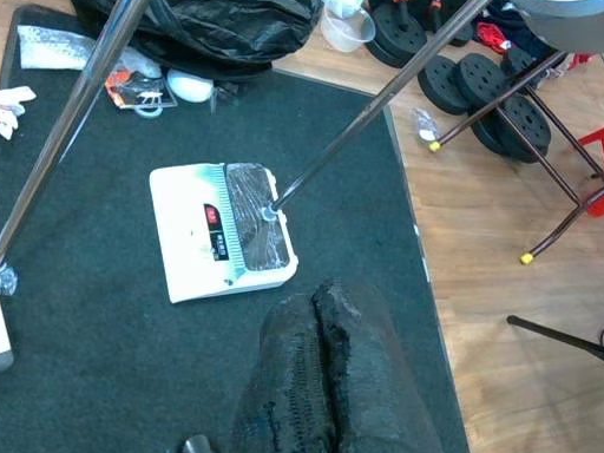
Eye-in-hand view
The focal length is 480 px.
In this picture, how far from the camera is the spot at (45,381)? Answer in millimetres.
680 millimetres from the camera.

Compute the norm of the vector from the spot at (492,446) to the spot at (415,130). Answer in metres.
Roughly 0.814 metres in a straight line.

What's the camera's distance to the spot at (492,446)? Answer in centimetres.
Looks like 101.4 centimetres.

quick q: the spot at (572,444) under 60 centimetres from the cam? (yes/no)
No.

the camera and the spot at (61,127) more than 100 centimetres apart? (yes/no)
No.

